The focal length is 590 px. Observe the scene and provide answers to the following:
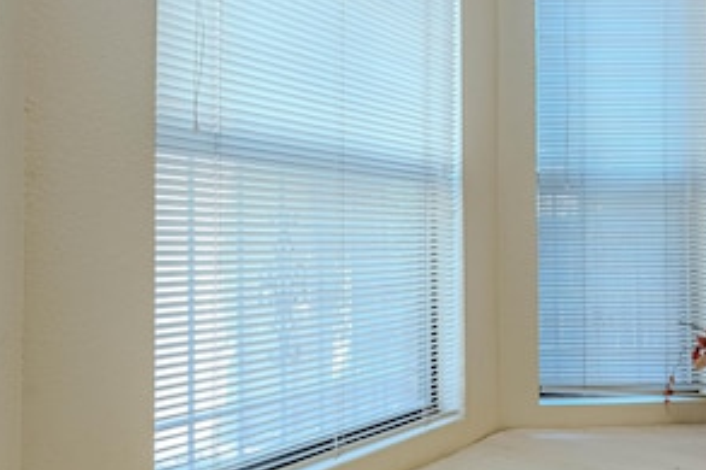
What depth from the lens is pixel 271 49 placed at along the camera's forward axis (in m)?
1.30

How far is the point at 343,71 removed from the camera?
148 centimetres

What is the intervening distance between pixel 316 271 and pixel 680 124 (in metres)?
1.48

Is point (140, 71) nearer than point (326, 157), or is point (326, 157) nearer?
point (140, 71)

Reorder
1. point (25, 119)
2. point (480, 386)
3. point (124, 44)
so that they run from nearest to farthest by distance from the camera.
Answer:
point (25, 119) < point (124, 44) < point (480, 386)

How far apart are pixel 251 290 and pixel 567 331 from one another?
130cm

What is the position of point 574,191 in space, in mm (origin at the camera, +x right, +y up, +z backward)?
(726, 127, -2100)

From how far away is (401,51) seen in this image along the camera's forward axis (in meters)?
1.68

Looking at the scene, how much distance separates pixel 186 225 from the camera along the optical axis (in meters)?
1.09

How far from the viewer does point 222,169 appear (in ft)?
3.83

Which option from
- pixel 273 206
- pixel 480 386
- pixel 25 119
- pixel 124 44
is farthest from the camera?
pixel 480 386

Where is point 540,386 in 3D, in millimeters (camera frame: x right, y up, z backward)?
(630, -533, -2051)

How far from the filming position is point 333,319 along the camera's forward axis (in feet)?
4.56

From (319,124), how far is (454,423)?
0.97 m

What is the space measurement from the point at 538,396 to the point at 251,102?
1.40m

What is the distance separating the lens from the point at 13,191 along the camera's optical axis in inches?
31.5

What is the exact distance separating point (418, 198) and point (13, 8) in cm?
111

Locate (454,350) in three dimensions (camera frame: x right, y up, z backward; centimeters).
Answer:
(30, -37, -182)

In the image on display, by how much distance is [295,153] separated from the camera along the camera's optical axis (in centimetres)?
133

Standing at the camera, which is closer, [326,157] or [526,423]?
[326,157]

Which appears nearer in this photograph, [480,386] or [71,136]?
[71,136]

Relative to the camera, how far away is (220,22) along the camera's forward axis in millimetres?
1192

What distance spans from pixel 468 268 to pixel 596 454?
658mm
